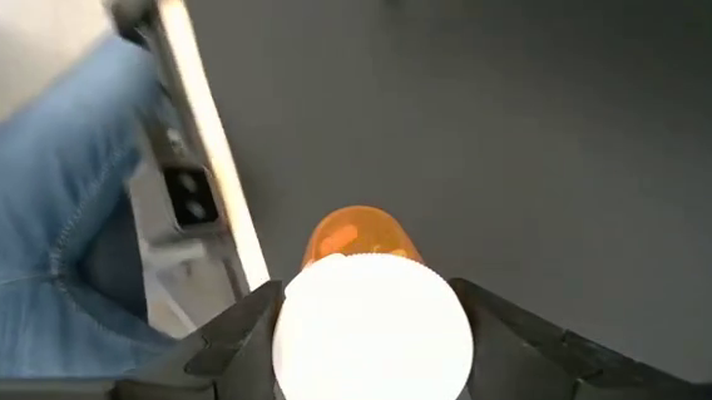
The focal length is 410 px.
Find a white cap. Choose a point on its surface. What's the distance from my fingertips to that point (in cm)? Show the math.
Where the fingertips would meet: pixel (363, 295), depth ~ 10.9 cm
White cap: pixel (374, 346), depth ~ 8.8 cm
Forward = object depth - fingertip depth = 8.8 - 10.9 = -2.1 cm
Right of the fingertips ~ 0.0 cm
Down from the fingertips ~ 0.8 cm
Straight-line distance = sqrt(forward**2 + right**2 + down**2) = sqrt((-2.1)**2 + 0.0**2 + 0.8**2) = 2.2 cm
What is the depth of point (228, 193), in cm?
26.8
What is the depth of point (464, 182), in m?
0.215
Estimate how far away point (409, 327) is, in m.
0.087
